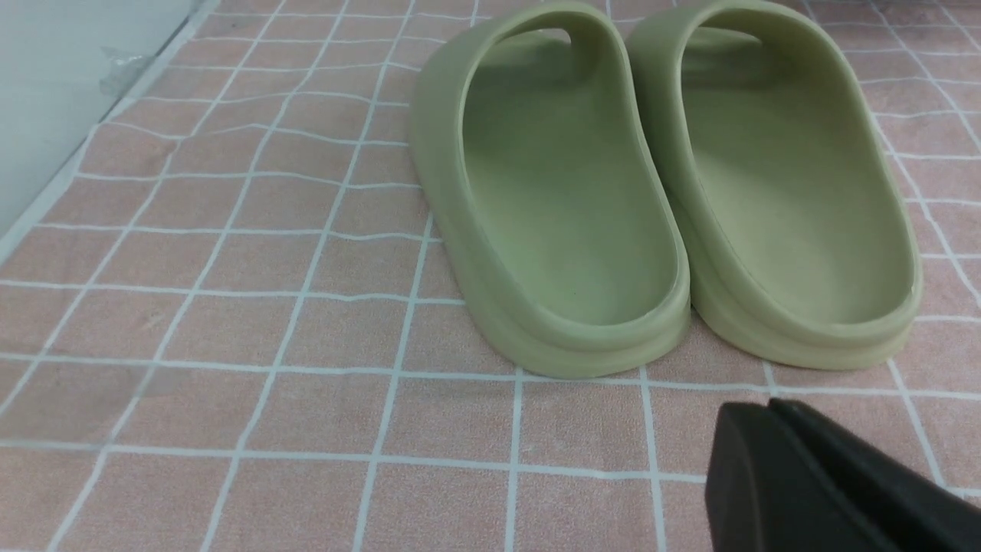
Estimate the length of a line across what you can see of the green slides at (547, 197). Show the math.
True size ≈ 9.8 cm
Opposite edges: (439, 229), (654, 166)
Size in the image = √((654 - 439)² + (229 - 166)²) = 224 px
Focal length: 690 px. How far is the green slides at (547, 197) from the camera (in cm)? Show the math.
Depth = focal length · true size / size in the image = 690 · 9.8 / 224 = 30.2 cm
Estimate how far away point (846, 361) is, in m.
0.262
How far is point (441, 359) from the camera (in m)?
0.280
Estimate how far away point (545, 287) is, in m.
0.280
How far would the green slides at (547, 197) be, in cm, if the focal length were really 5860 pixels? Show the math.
Depth = focal length · true size / size in the image = 5860 · 9.8 / 224 = 256.4 cm
